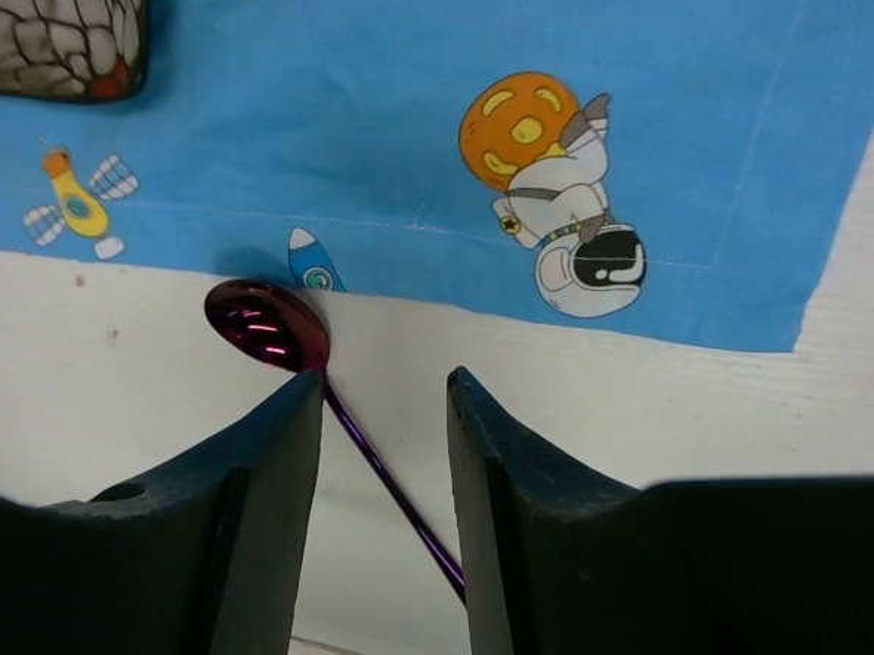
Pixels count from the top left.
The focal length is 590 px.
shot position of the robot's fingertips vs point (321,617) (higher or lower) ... higher
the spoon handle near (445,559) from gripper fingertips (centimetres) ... 15.6
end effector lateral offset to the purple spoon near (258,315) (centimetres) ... left: 4.7
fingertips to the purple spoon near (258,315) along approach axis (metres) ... 0.052
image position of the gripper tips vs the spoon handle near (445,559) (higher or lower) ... higher
